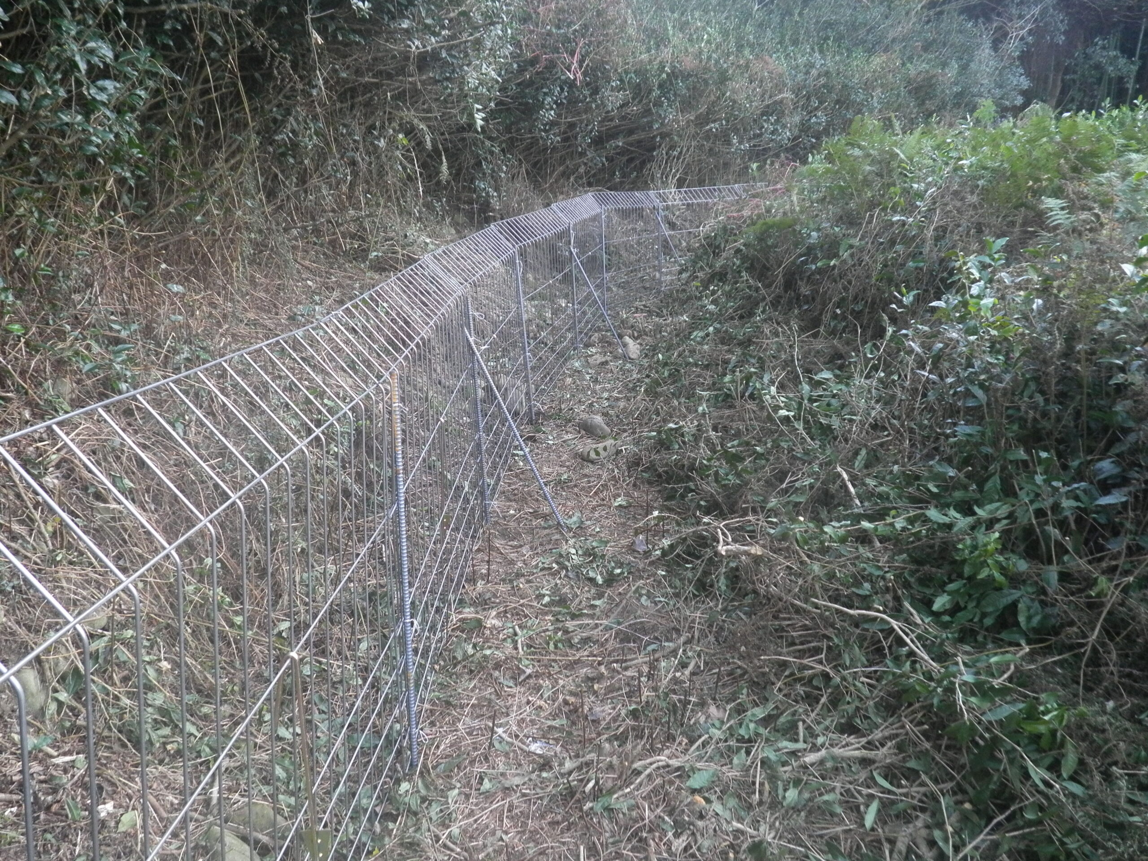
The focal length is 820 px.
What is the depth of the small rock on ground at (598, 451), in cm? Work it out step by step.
Endpoints: (579, 457), (618, 444)
Physical size ≈ 26.9 cm
Size in pixels = sqrt((618 - 579)^2 + (457 - 444)^2) = 41 px
Distance = focal length * physical size / size in pixels = 820 * 26.9 / 41 = 538.0 cm
